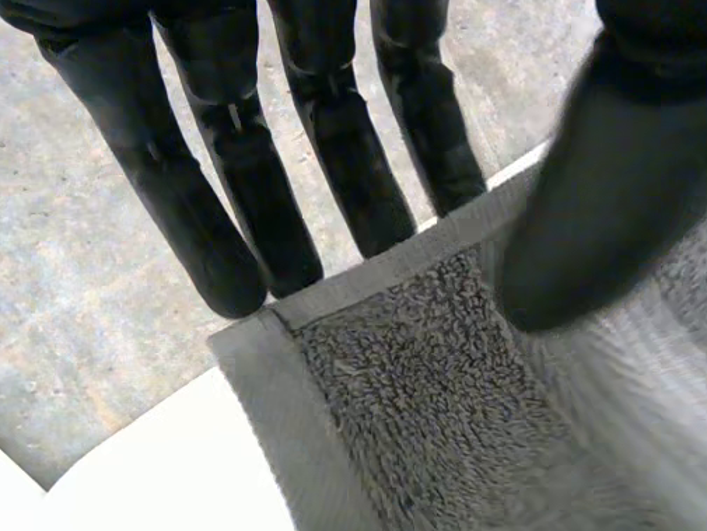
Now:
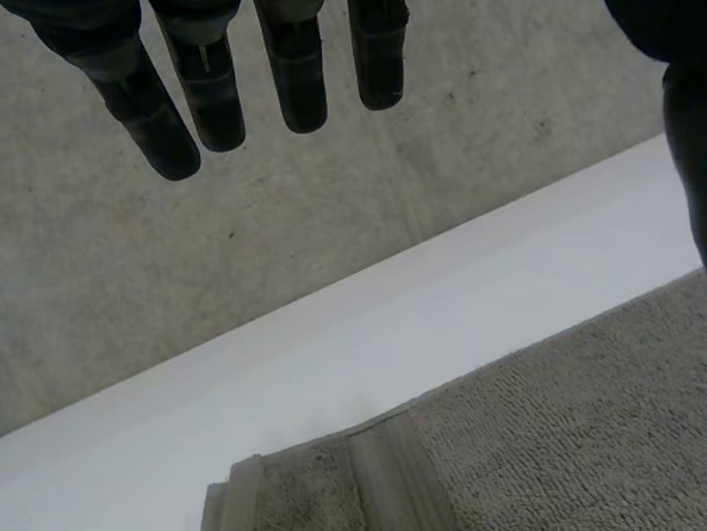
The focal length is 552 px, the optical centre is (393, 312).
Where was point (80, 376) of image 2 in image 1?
[154, 377]
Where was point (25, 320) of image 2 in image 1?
[86, 325]
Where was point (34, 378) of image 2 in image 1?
[107, 387]
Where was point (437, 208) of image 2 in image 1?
[512, 128]
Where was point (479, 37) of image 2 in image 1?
out of view
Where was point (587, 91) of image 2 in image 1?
out of view
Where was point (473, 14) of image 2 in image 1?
out of view
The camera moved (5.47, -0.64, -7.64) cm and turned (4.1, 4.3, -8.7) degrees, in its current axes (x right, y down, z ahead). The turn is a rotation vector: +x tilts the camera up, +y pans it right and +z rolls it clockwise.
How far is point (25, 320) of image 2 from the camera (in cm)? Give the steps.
Same point in image 1: (86, 325)
Lens distortion: small
Corrected for the turn = (86, 325) rotated by (-4.1, -4.3, 8.7) degrees = (28, 314)
Parallax in y = 314 - 320 = -6 px, too small to triangulate
Depth ≈ 57.4 cm
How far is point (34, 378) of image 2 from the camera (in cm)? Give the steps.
Same point in image 1: (107, 387)
Lens distortion: small
Corrected for the turn = (107, 387) rotated by (-4.1, -4.3, 8.7) degrees = (37, 382)
Parallax in y = 382 - 378 = 4 px, too small to triangulate
Depth ≈ 58.8 cm
